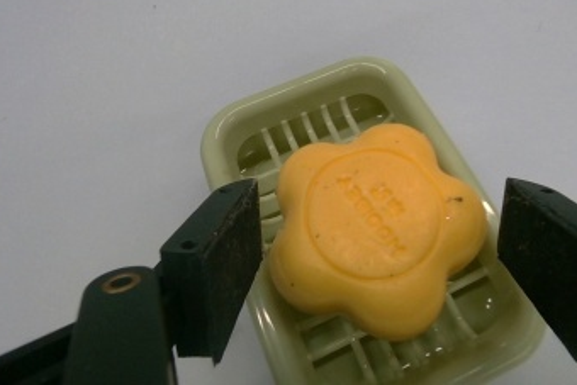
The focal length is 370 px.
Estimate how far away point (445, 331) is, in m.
0.123
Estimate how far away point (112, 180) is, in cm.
16.9
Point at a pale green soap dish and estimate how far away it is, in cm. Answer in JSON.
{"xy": [357, 94], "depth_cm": 15.7}
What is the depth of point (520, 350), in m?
0.106
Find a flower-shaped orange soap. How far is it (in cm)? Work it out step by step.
Pixel: (382, 231)
Edges: (278, 191), (471, 259)
Span in the image = √((471 − 278)² + (259 − 191)²) = 205 px
Actual span ≈ 6.0 cm
Distance = focal length × actual span ÷ span in the image = 370 × 6.0 ÷ 205 = 10.8 cm
